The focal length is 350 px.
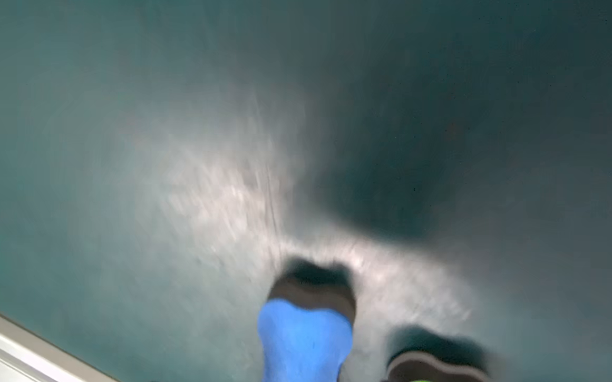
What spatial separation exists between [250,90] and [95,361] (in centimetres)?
16.3

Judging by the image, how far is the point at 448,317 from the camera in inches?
5.73

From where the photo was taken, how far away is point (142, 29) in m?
0.136

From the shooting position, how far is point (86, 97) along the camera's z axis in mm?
146

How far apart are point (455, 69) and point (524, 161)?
0.037 m

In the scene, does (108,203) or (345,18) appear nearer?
(345,18)

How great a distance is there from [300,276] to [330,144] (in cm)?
5.3

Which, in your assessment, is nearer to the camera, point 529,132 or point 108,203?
point 529,132

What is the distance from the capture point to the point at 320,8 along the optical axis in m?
0.127

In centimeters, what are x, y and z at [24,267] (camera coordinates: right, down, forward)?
(-15.4, 3.9, 17.3)

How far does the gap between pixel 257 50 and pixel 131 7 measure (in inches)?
2.13

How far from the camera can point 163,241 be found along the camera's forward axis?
15.6cm

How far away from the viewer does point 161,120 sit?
0.471 feet

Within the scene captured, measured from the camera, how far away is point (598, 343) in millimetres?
140

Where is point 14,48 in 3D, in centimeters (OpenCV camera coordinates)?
(-13.1, -6.0, 14.5)

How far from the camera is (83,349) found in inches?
7.06

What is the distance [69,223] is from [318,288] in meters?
0.125

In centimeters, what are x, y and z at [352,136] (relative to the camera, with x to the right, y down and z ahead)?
(1.6, -1.9, 13.6)

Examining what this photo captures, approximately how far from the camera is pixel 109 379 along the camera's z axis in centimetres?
18.1

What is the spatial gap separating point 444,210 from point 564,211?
0.037 metres

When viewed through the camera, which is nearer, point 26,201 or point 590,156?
point 590,156
